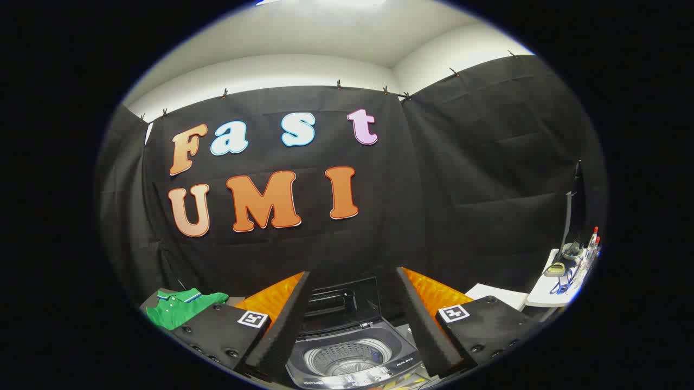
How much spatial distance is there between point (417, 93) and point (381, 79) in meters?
0.53

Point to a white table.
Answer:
(544, 290)

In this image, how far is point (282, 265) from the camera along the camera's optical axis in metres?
0.84

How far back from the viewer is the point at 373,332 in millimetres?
421

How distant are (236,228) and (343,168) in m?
0.69

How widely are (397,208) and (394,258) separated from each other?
0.35 metres

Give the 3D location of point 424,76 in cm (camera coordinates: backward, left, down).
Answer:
(-104.9, -63.2, -124.5)

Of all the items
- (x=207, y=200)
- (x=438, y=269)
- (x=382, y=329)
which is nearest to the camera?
(x=382, y=329)

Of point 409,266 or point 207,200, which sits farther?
point 409,266

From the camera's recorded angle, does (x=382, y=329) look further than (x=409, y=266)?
No

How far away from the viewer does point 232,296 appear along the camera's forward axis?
77.5 cm

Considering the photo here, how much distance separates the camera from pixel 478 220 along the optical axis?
78.1 cm

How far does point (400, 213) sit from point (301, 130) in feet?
2.65

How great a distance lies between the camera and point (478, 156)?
29.46 inches

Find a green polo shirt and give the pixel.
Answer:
(181, 305)

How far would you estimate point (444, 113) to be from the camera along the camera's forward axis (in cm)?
86.6

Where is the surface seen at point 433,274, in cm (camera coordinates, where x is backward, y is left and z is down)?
(-101.0, -54.9, 55.4)

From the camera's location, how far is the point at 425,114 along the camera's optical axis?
1.01m

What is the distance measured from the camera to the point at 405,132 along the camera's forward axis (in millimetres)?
1111

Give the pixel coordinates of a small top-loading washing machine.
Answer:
(352,355)
